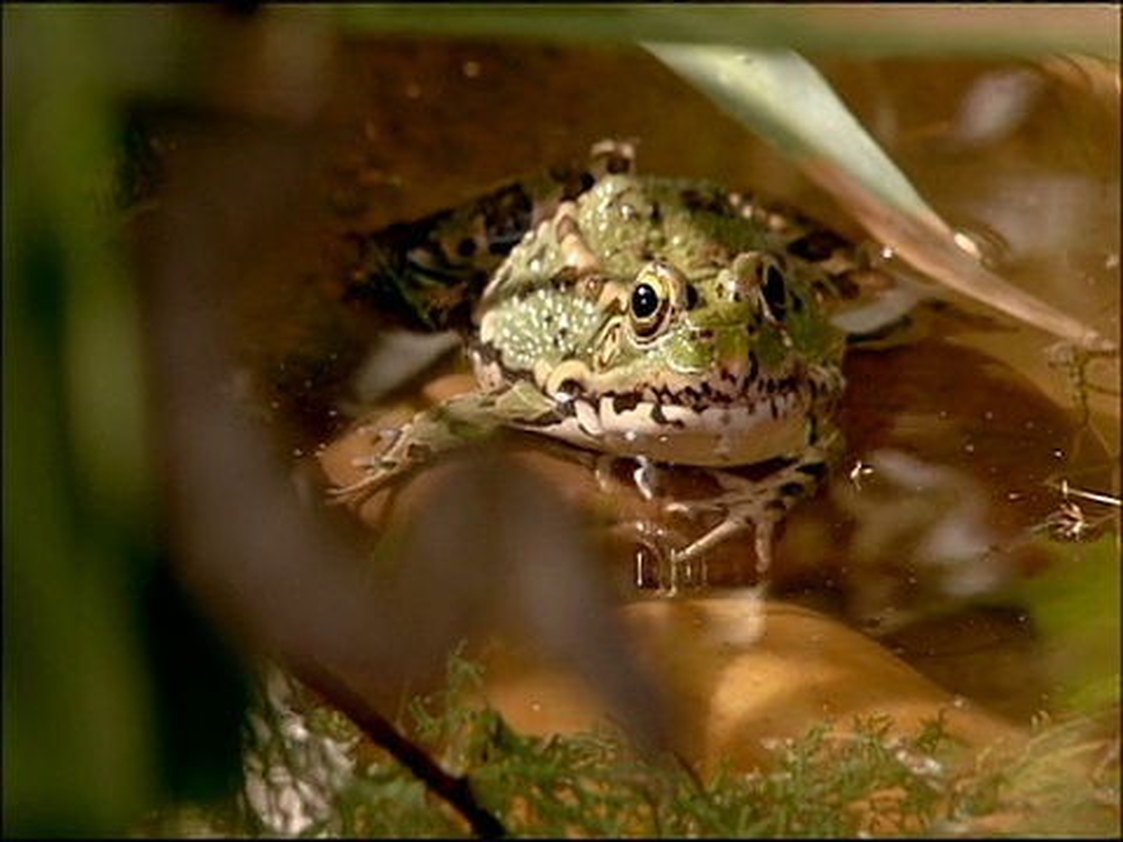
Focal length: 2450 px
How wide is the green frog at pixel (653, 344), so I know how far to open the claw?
I'd put it at 0.039 m.

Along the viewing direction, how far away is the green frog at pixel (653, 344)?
0.249 m.

